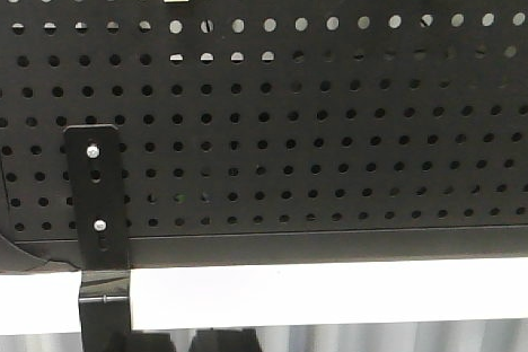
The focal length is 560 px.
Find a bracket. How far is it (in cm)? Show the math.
Location: (90, 144)
Endpoints: (81, 247), (128, 243)
Size in pixels = √((128 - 81)² + (247 - 243)²) = 47 px
Physical size ≈ 2.9 cm
Distance = focal length · physical size / size in pixels = 560 · 2.9 / 47 = 34.6 cm
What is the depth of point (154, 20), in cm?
28.8
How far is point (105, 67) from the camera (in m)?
0.30
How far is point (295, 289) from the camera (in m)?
0.35
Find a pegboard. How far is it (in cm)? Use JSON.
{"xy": [276, 107], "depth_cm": 31.5}
